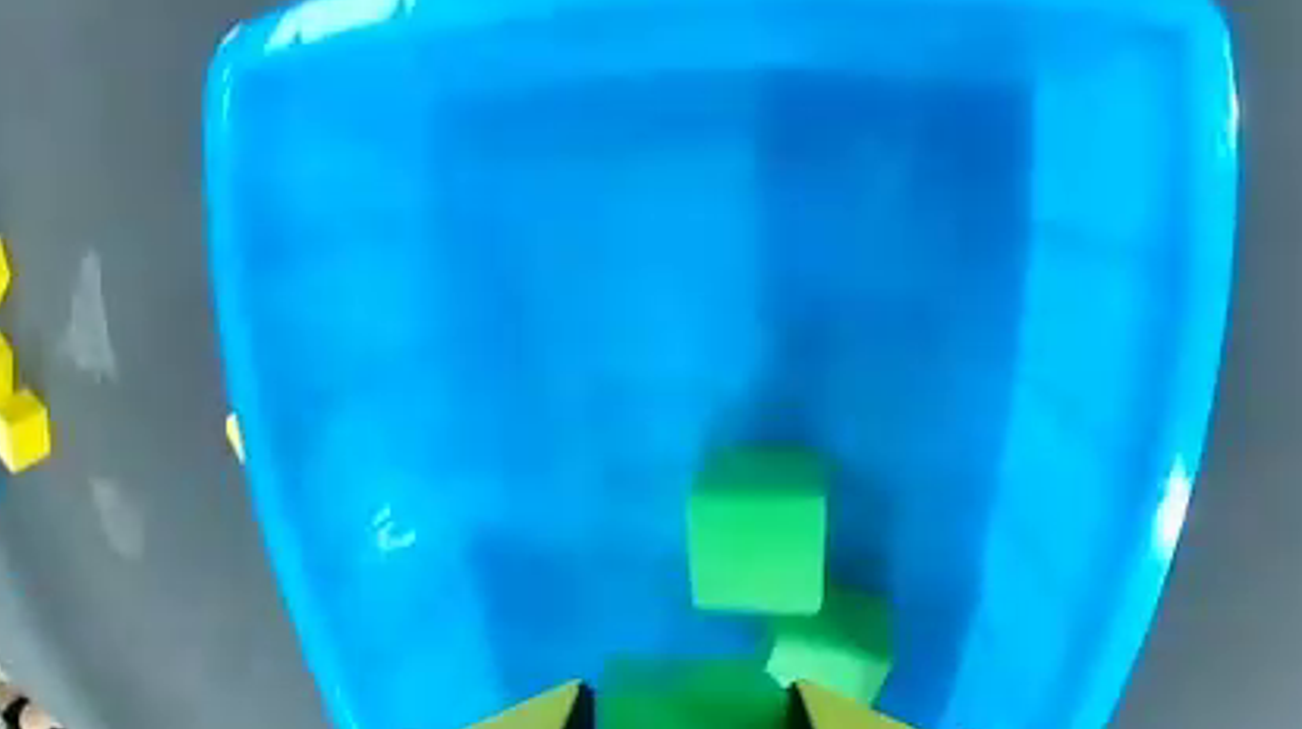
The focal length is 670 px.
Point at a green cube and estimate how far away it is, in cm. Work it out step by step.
Location: (759, 501)
Edge pixels: (687, 532), (825, 532)
Apparent size = 825 - 687 = 138 px
Actual size ≈ 2.9 cm
Distance from the camera = focal length × actual size / apparent size = 670 × 2.9 / 138 = 14.1 cm
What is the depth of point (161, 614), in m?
0.25
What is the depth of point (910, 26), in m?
0.09
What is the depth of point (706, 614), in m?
0.19
